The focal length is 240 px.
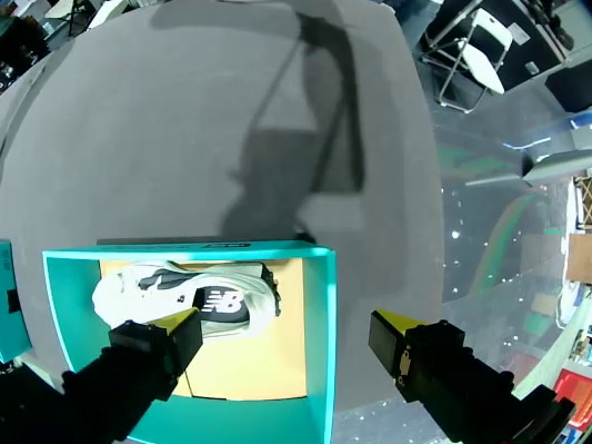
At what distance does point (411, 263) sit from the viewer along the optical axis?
38.5cm

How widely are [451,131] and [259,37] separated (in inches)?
59.75

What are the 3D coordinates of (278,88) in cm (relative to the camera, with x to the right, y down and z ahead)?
(-3.1, -23.0, 36.0)

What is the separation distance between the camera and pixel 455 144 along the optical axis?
1.300m

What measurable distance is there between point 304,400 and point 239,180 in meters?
0.394

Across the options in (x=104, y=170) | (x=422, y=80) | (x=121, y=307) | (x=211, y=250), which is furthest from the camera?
(x=422, y=80)

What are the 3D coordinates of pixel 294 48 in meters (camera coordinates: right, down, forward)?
(-0.002, -0.336, 0.366)

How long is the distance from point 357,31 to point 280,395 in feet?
2.475

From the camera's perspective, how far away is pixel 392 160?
1.263 feet

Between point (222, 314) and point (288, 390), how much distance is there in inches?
7.86

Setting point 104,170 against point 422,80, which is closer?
point 104,170

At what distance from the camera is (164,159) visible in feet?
1.084

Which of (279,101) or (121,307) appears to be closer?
(121,307)

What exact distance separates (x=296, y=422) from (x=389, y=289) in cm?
27.8

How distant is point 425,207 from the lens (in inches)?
15.48

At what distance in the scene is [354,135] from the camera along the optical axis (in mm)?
376

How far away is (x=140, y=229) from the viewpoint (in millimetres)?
321

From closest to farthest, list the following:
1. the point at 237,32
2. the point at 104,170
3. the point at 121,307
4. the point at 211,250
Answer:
the point at 211,250, the point at 121,307, the point at 104,170, the point at 237,32

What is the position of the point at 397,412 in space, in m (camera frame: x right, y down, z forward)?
(0.669, 1.246, 1.062)

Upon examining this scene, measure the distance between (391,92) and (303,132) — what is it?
0.213 metres

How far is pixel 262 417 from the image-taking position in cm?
28.3

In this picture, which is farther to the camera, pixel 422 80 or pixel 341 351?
pixel 422 80

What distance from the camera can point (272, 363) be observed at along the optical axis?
1.111 feet
